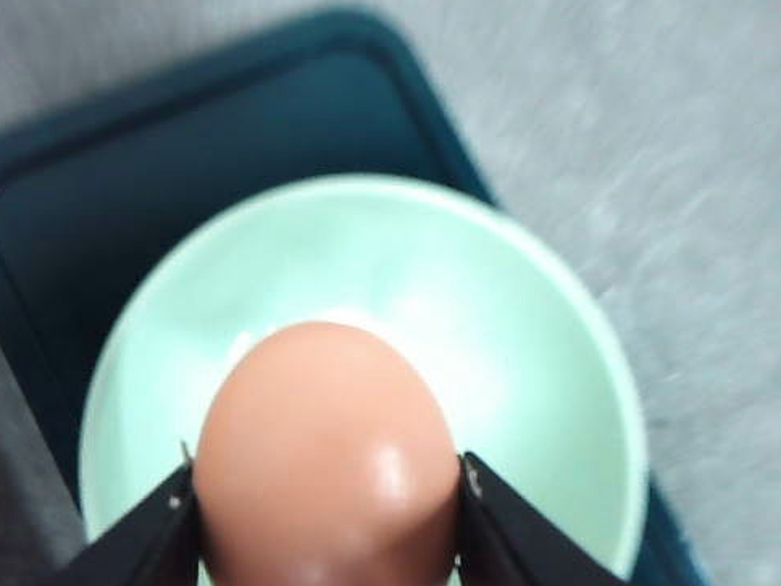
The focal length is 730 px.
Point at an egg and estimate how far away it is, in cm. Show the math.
Location: (326, 462)
Endpoints: (199, 500), (457, 500)
Size in the image = 457 - 199 = 258 px
Actual size ~ 3.8 cm
Depth = focal length * actual size / size in the image = 730 * 3.8 / 258 = 10.8 cm
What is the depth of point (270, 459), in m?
0.101
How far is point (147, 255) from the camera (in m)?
0.233
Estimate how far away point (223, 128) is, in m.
0.244
